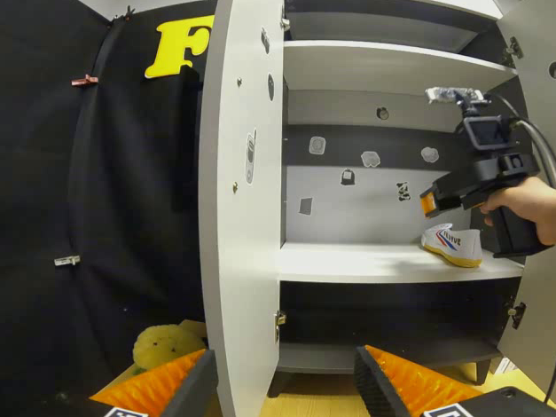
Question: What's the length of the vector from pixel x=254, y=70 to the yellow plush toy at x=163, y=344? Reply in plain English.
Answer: Straight line: 57.5 cm.

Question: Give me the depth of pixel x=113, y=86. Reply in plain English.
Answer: Close to 81.8 cm.

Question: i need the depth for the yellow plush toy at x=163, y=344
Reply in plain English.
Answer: Close to 49.4 cm.

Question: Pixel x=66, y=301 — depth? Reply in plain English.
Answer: Its depth is about 70.8 cm.

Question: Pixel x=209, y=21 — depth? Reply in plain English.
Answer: Depth: 80.9 cm.

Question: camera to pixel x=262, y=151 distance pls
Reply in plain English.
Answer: It's 30.0 cm away.

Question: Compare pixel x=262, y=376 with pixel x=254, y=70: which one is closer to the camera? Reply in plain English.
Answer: Should be pixel x=254, y=70.

